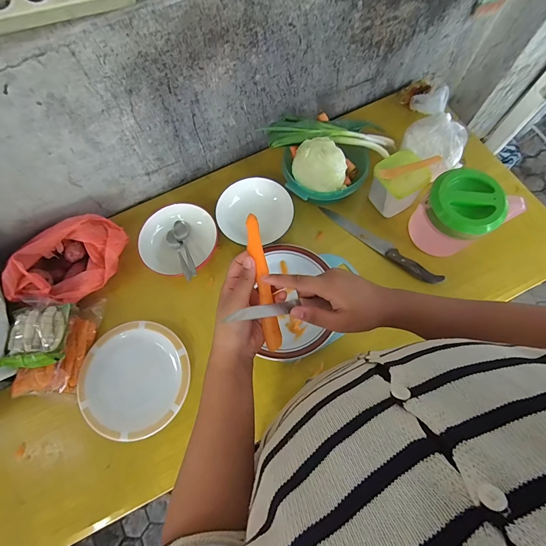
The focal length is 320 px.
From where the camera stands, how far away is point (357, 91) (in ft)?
2.75

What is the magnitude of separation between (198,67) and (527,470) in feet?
2.23

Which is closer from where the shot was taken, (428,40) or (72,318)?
(72,318)

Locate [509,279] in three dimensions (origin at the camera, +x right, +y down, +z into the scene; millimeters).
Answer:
(503, 14, 686)

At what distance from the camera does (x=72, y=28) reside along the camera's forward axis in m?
0.45

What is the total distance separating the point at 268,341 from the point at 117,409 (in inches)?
15.59

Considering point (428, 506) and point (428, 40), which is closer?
point (428, 506)

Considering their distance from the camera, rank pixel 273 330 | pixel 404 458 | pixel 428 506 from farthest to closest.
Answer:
pixel 273 330, pixel 404 458, pixel 428 506

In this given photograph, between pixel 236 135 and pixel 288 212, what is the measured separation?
0.23m

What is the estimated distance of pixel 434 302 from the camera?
1.279 ft

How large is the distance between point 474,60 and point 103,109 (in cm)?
102.7

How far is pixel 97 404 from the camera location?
24.28 inches

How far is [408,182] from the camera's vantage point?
655 mm

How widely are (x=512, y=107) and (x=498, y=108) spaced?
66mm

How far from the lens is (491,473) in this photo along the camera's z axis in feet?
0.57

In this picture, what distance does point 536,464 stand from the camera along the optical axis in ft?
0.56

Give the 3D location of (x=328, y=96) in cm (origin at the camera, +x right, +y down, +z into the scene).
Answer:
(13.7, -43.3, 79.5)

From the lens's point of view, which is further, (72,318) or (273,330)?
(72,318)

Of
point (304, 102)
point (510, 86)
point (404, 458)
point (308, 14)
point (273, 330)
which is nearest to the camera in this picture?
point (404, 458)

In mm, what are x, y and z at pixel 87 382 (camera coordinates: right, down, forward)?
(-360, 212, 628)

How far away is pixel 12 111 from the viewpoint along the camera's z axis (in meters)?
0.50

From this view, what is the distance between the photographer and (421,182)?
0.66 metres

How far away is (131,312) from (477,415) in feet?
2.20
